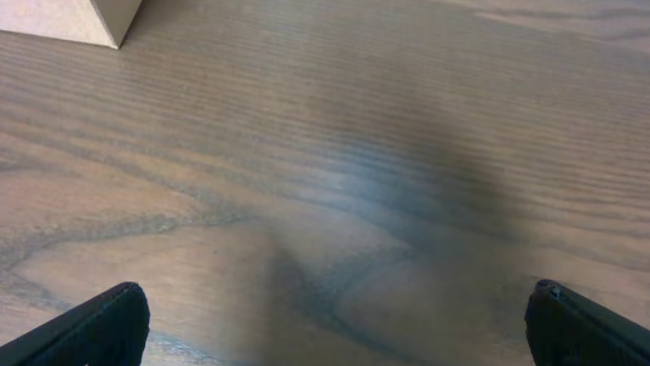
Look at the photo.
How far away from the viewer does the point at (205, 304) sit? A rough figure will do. From the viewpoint of this photo, the point at (205, 304) is 7in away.
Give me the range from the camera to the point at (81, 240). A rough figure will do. The estimated depth of the point at (81, 240) from the camera is 7in.
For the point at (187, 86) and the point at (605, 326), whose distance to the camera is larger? From the camera's viewpoint, the farther of the point at (187, 86) and the point at (605, 326) is the point at (187, 86).
